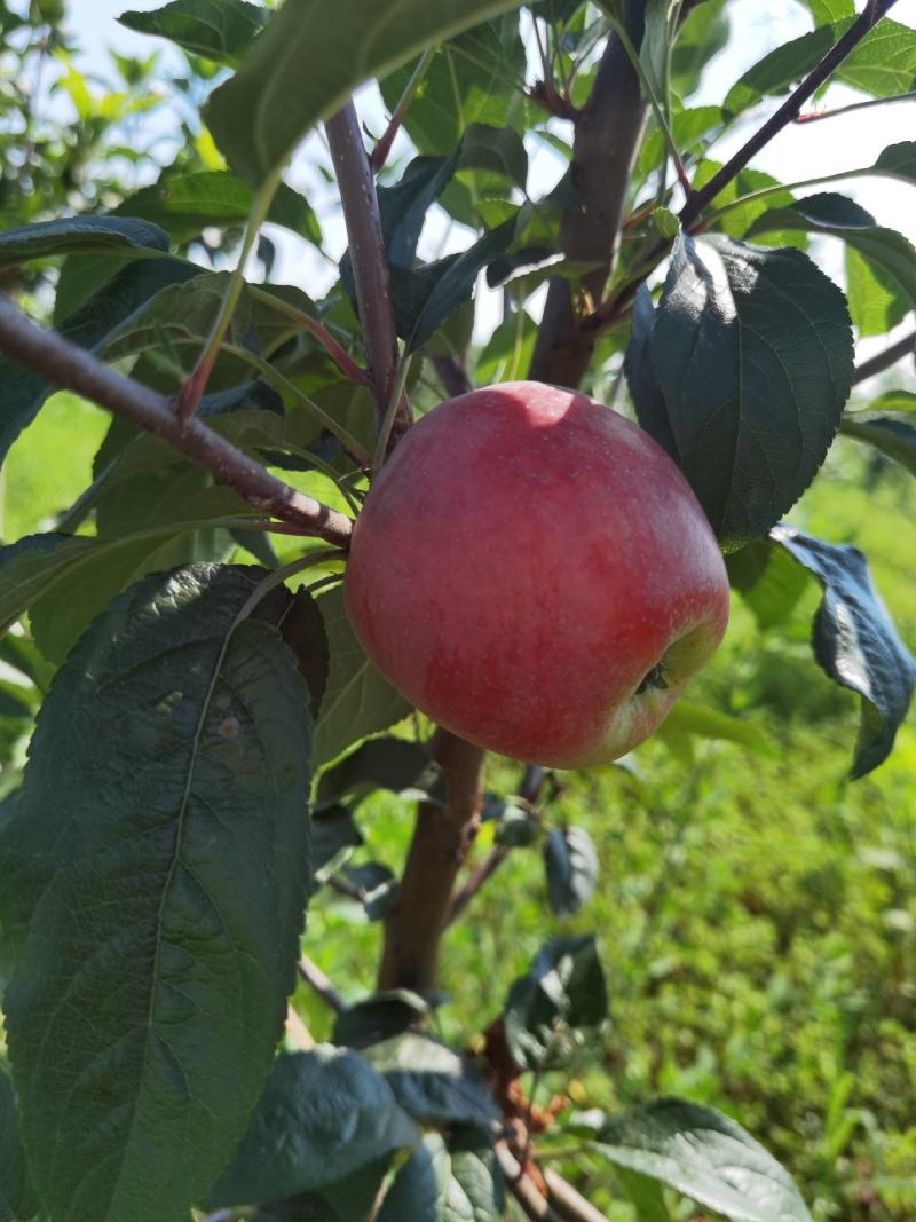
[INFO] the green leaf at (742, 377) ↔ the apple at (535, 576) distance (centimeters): 7
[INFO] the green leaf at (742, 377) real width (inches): 2
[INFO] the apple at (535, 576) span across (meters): 0.08
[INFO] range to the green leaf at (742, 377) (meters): 0.34
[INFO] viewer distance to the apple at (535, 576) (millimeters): 310
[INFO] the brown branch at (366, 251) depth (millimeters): 354
